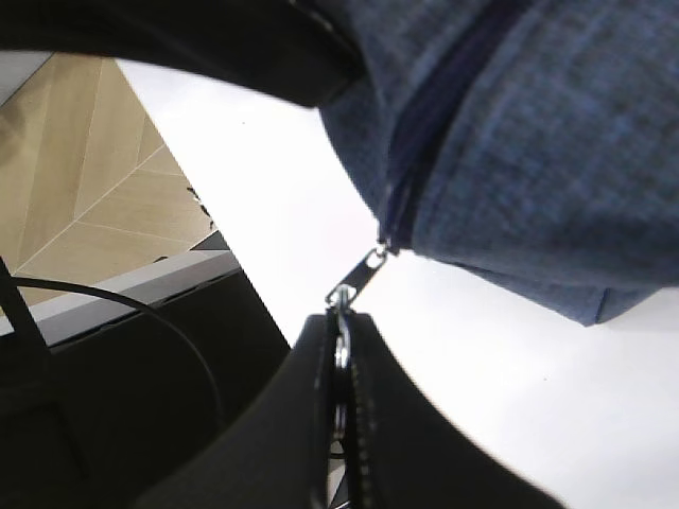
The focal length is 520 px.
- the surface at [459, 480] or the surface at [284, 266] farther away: surface at [284, 266]
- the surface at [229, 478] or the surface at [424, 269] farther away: surface at [424, 269]
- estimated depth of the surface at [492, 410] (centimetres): 23.8
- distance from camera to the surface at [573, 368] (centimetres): 22.9
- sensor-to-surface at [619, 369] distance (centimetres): 22.3
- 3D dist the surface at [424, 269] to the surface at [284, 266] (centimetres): 7.1
